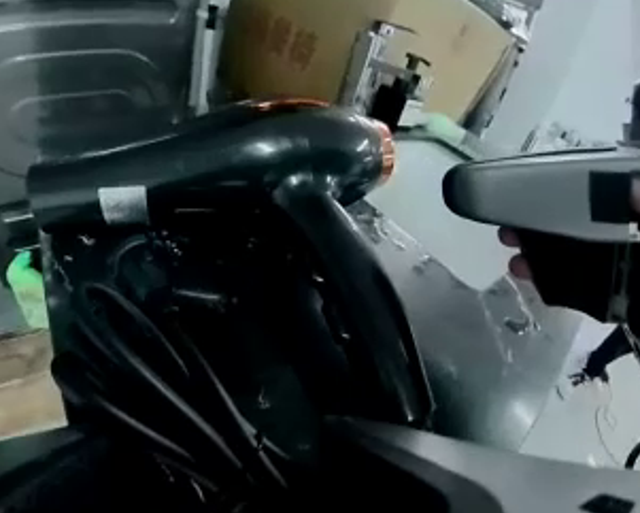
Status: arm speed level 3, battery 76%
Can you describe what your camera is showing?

A black hair dryer with its cable lies in front of the gripper, with a cardboard box, a dark pump-like top and a shiny grey surface behind it.

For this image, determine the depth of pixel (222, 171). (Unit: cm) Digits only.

15.6

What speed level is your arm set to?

My arm is set to speed level 3.

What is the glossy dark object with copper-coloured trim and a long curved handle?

A hair dryer

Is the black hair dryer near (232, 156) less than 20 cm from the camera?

yes

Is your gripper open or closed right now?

It is open

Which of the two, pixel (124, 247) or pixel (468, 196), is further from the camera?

pixel (124, 247)

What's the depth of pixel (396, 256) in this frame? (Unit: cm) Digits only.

26.6

